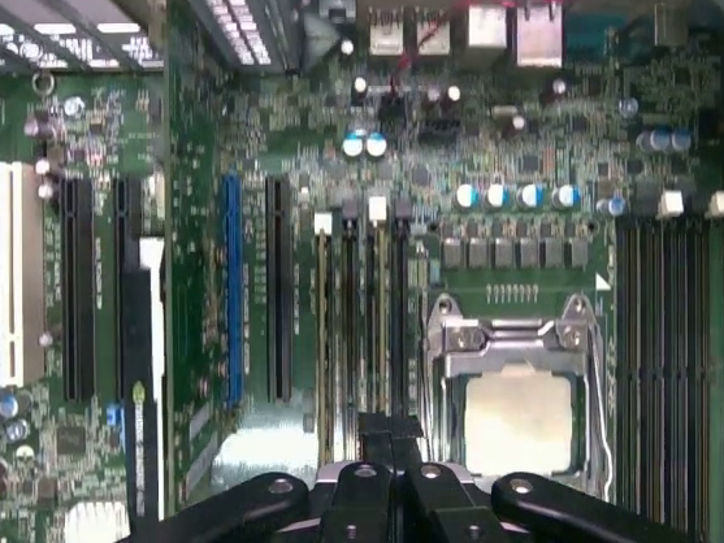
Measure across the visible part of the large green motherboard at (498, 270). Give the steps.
Physical size ≈ 26.3 cm
Endpoints: (89, 272), (722, 270)
Size in the image = √((722 − 89)² + (272 − 270)²) = 633 px
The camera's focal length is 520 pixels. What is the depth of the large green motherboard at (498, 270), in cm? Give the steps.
Depth = focal length × physical size ÷ size in the image = 520 × 26.3 ÷ 633 = 21.6 cm
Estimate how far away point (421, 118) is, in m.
0.211
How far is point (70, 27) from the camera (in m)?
0.166
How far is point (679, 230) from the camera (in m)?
0.208
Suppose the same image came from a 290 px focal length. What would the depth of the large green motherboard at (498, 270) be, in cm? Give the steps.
Depth = focal length × physical size ÷ size in the image = 290 × 26.3 ÷ 633 = 12.0 cm
